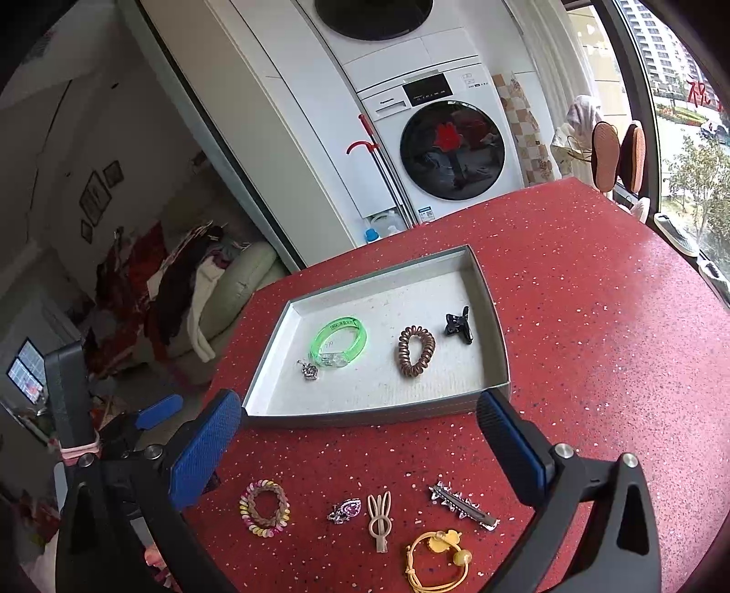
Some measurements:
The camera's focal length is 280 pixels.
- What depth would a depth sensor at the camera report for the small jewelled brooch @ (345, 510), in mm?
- About 191 millimeters
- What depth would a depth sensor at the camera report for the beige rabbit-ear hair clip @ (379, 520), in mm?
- About 180 millimeters
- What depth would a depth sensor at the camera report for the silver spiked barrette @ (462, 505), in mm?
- About 159 millimeters
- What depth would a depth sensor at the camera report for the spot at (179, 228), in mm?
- About 1528 millimeters
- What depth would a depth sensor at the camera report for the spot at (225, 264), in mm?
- About 1159 millimeters
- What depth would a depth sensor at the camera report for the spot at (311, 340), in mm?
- About 400 millimeters
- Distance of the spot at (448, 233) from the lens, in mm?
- About 449 millimeters
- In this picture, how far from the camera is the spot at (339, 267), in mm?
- About 535 millimeters
